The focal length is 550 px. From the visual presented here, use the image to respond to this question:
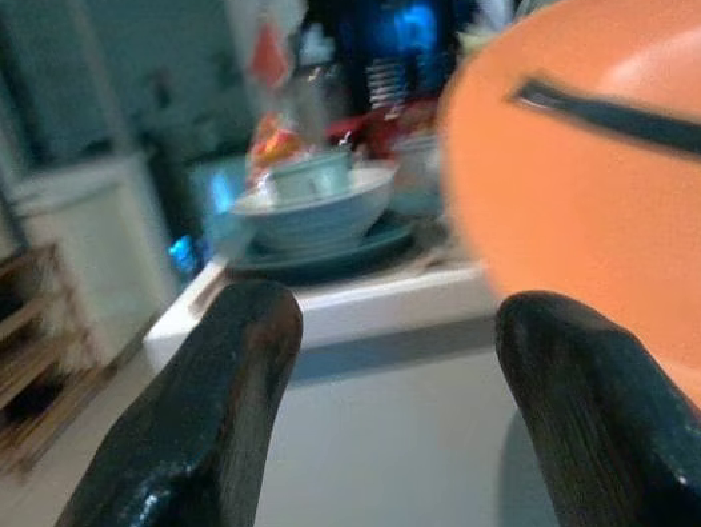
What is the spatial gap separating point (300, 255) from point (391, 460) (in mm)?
208

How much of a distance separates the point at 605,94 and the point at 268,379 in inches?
7.74

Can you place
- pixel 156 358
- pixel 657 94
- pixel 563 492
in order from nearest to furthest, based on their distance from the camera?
pixel 563 492 → pixel 657 94 → pixel 156 358

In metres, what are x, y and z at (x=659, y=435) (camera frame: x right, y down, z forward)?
(0.034, 0.019, 0.060)

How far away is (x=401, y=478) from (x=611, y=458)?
18.98 inches

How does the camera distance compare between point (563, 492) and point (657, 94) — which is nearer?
point (563, 492)

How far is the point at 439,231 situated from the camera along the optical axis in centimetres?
54.6

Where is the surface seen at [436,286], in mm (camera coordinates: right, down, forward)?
(68, 18, 433)

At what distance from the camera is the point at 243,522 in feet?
0.244

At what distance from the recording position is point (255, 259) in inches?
19.40

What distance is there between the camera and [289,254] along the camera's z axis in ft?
1.622

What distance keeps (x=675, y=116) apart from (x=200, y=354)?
19.5 centimetres

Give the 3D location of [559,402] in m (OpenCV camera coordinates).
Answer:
(0.031, 0.021, 0.081)

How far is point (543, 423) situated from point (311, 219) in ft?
1.303

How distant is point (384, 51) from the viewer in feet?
3.025

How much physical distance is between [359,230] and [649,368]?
17.57 inches

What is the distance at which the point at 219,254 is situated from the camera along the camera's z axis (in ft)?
1.715

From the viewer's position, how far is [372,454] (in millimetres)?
504

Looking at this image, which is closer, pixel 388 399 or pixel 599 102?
pixel 599 102

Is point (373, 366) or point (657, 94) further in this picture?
point (373, 366)

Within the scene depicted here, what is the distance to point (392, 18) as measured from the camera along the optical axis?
2.971ft

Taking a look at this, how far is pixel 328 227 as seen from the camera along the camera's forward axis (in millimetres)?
486

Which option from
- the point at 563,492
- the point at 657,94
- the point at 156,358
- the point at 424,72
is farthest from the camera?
the point at 424,72
